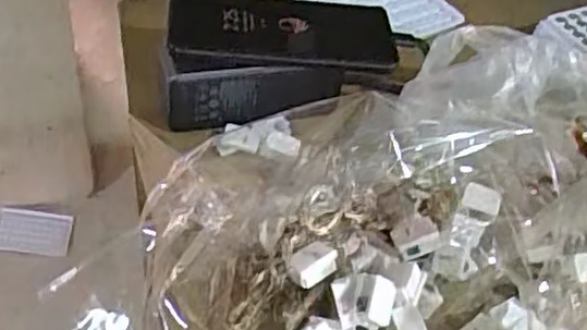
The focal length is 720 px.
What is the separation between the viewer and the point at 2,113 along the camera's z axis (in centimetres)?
110.5

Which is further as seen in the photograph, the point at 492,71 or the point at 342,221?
the point at 492,71

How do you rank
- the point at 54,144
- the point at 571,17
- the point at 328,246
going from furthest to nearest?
the point at 54,144 > the point at 571,17 > the point at 328,246

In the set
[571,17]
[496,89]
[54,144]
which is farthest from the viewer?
[54,144]

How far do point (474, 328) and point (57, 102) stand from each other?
2.803 ft

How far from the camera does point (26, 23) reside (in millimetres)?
1011

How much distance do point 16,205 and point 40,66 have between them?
1.022 feet

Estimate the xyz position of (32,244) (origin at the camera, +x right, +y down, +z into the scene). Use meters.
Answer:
(-0.449, 0.137, 1.248)

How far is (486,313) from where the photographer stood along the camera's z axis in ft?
1.400

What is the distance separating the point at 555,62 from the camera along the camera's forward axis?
1.533ft

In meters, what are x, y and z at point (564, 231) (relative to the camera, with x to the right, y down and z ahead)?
(0.165, 0.041, 0.438)

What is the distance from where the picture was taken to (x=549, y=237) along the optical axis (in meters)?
0.440

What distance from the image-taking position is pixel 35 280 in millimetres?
1265

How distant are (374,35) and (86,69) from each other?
110.7cm

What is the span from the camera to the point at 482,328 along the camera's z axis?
421 mm

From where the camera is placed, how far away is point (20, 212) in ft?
4.109

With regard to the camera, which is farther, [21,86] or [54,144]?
[54,144]

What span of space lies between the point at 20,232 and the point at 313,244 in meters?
0.962

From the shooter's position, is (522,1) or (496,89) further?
(522,1)

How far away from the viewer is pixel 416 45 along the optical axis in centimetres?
53.4

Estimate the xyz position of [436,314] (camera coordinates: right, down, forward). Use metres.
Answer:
(0.084, 0.088, 0.426)

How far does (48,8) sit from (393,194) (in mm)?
723

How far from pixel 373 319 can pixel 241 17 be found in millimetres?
241
